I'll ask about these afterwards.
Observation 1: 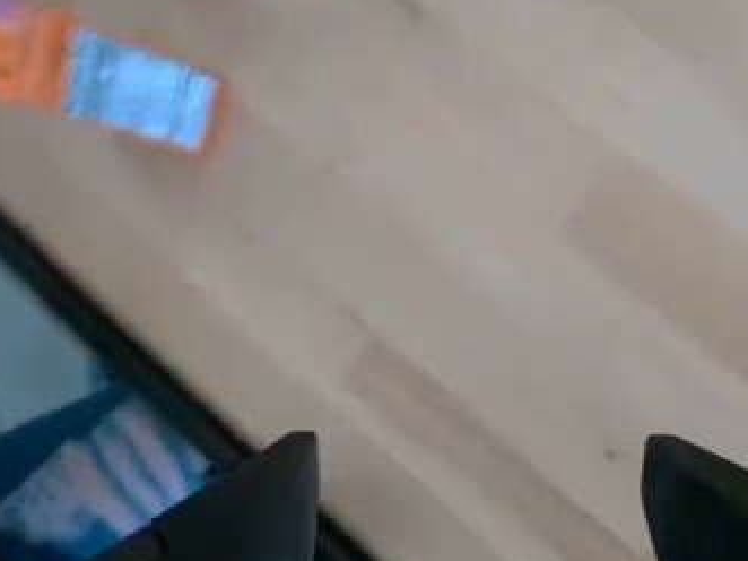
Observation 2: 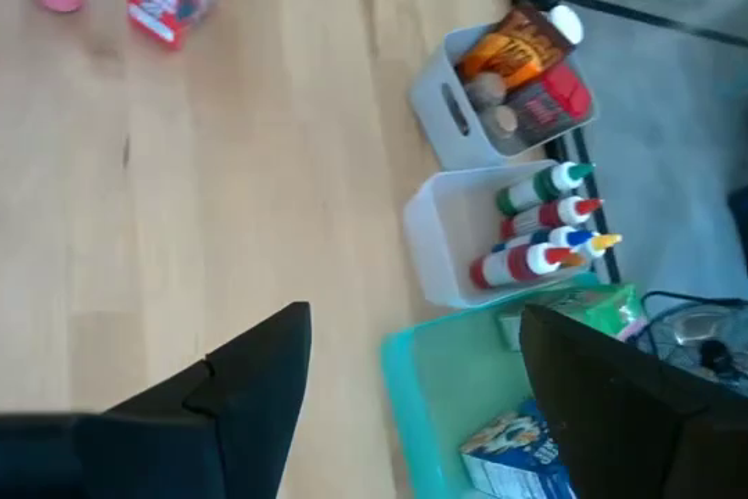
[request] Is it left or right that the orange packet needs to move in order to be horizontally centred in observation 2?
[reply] Left
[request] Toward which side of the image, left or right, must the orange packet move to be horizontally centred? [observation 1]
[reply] Right
